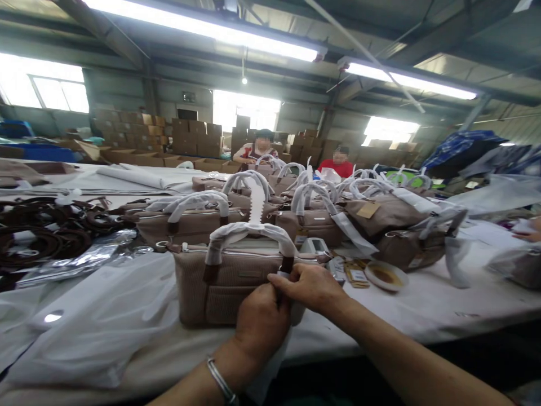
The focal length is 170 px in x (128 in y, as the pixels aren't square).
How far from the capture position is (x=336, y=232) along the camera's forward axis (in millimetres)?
665

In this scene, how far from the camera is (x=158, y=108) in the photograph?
5.673 m

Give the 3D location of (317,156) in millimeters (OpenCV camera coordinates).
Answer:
(1644, -2132, 6051)

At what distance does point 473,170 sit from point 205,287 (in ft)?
6.981

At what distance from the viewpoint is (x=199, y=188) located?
978 millimetres

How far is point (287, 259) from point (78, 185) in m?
1.284

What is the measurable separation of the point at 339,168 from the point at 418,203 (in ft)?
5.729

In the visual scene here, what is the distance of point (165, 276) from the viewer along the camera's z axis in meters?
0.448

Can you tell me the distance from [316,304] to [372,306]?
1.092ft

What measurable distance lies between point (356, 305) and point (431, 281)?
0.528 m

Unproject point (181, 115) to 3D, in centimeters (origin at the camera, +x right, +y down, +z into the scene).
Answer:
(-285.5, -375.0, 565.1)

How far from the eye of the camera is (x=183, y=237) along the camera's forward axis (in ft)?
1.656

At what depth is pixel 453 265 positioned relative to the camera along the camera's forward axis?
58.0cm

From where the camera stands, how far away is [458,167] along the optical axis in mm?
1675

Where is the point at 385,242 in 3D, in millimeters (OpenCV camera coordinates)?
(396, 180, 597)

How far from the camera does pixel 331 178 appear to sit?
1.591 metres

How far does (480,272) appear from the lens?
0.649 metres

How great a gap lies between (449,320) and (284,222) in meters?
0.538
